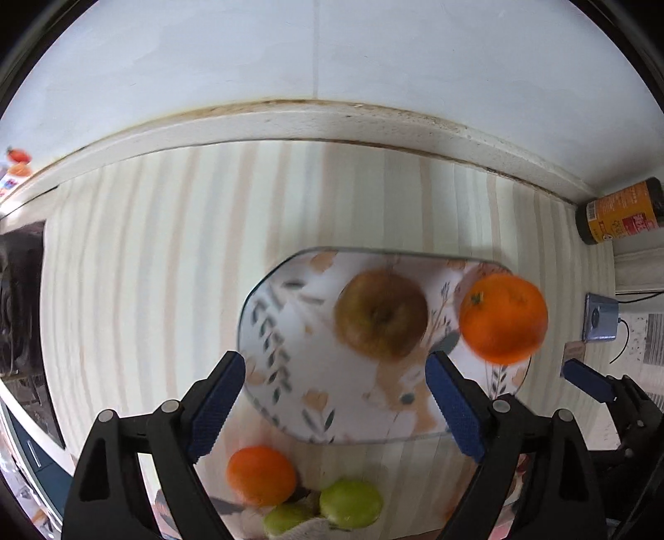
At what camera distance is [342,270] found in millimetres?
196

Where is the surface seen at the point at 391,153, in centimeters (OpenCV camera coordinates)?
(5.6, -12.7, 22.3)

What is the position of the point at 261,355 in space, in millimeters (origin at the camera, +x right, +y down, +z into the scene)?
(-57, 57, 188)

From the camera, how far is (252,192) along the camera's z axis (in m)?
0.21

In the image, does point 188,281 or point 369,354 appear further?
point 188,281

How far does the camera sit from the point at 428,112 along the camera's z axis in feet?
0.59

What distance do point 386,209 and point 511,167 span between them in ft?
0.55

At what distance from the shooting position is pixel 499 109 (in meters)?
0.15

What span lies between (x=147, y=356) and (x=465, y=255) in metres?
0.33

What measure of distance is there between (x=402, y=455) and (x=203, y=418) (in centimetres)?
22.1

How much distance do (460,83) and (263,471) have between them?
1.130ft

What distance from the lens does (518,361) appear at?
6.02 inches

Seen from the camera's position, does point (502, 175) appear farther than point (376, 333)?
Yes

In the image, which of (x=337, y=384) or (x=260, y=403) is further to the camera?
(x=337, y=384)

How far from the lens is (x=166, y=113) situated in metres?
0.16

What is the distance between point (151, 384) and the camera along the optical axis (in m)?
0.20

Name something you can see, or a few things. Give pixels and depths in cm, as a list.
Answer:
- brownish apple (381, 318): 15.0 cm
- floral plate (291, 399): 19.1 cm
- striped counter (166, 258): 20.4 cm

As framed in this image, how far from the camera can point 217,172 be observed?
212 mm
